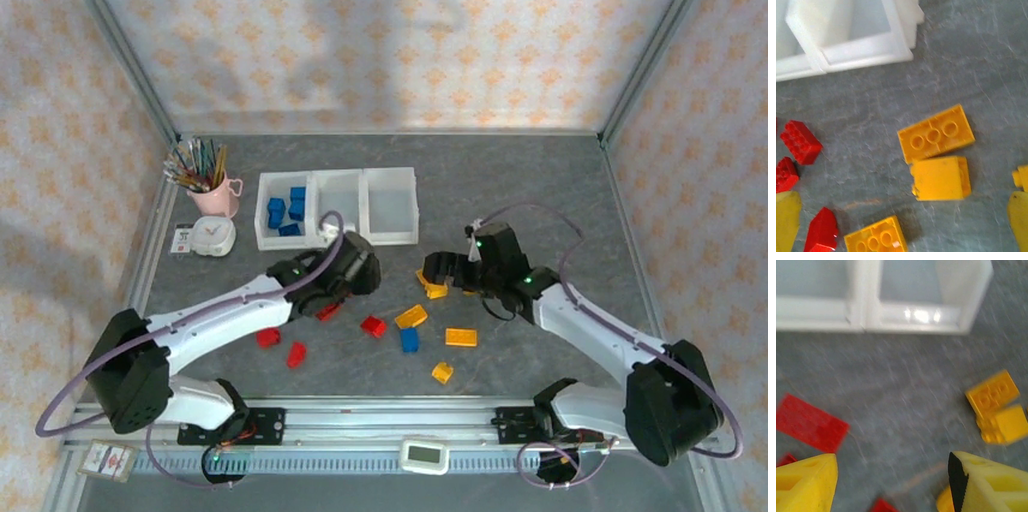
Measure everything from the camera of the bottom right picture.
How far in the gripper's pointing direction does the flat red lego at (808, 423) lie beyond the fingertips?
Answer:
About 8.0 centimetres.
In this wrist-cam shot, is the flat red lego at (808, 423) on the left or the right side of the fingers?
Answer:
Left.
